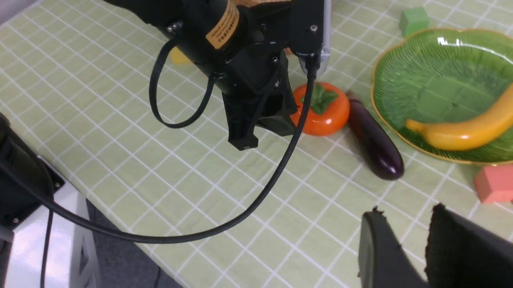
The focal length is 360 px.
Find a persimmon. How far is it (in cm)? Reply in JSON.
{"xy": [328, 113], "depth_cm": 49.2}
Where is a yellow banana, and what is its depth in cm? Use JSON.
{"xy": [462, 136], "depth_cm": 47.2}
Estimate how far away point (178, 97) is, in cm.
62.0
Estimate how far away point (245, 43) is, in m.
0.307
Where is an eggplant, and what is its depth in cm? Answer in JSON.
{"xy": [380, 154], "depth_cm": 47.0}
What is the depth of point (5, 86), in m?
0.703
